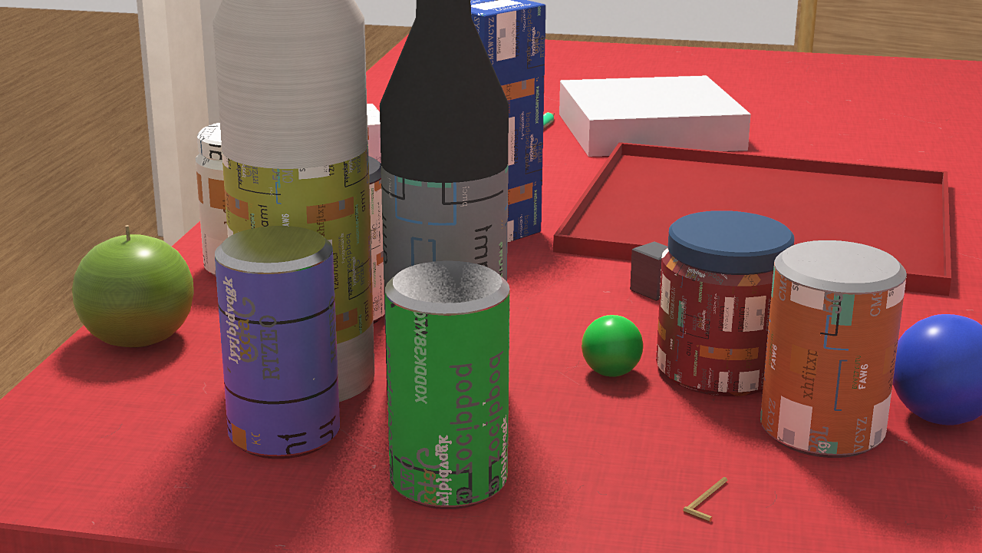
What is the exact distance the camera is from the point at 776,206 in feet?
3.953

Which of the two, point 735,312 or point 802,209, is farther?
point 802,209

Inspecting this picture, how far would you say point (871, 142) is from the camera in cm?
139.2

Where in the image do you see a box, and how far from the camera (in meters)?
[653,114], 1.345 meters

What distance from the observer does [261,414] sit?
0.794m

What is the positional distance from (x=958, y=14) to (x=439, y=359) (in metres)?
1.875

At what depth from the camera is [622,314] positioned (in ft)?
3.284

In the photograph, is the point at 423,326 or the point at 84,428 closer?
the point at 423,326

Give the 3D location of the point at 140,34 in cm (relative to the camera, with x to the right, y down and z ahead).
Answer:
(-82.3, -56.9, 328.8)

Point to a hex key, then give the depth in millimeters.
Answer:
[702,498], 767 millimeters

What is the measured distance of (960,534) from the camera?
74.0 cm

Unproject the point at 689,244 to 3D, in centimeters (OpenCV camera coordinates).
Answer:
(12.2, -2.0, 85.9)

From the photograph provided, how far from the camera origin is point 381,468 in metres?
0.800

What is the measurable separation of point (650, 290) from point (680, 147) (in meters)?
0.334

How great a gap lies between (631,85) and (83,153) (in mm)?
2997

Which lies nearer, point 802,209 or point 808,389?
point 808,389

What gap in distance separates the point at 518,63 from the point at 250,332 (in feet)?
1.289

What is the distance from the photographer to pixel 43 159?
4060 millimetres

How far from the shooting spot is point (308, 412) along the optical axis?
0.799m
